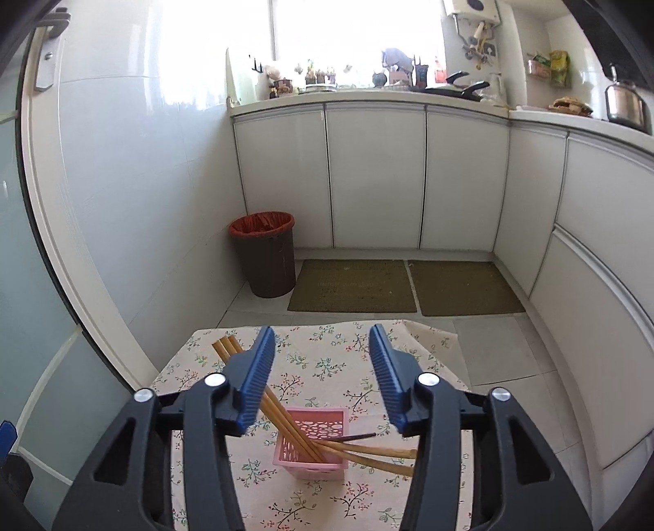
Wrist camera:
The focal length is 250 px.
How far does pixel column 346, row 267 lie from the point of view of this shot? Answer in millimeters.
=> 1188 mm
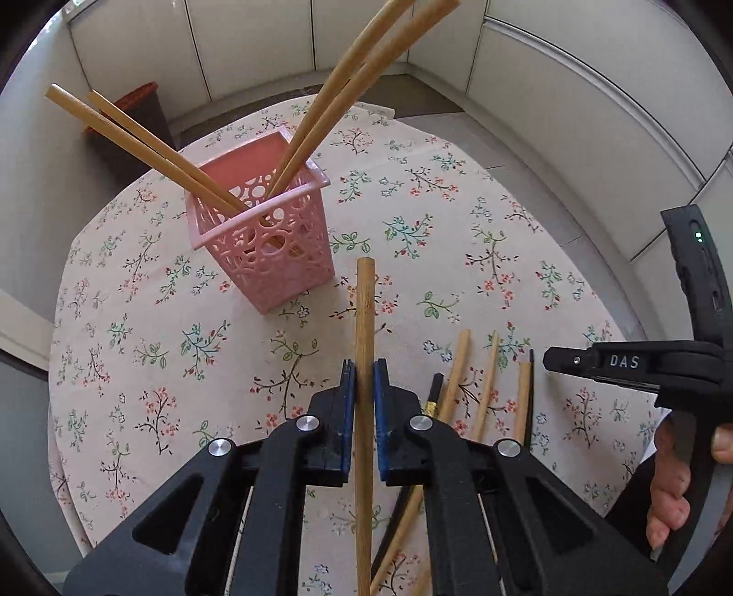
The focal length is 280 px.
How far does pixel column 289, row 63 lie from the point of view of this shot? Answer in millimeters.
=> 740 mm
